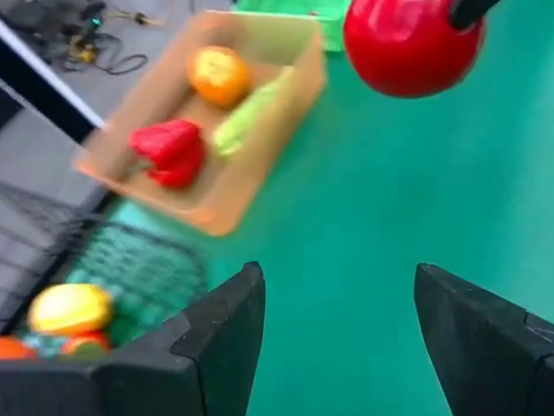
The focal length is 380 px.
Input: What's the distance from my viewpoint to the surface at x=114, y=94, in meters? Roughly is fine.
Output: Roughly 2.18 m.
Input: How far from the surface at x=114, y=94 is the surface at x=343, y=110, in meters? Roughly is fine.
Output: Roughly 2.07 m.
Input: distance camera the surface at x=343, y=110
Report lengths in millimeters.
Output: Roughly 422 mm.
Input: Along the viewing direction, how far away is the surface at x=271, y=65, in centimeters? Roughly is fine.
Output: Roughly 50 cm.
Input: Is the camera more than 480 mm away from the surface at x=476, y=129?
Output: No.
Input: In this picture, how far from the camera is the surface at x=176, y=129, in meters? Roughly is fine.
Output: Roughly 0.41 m.
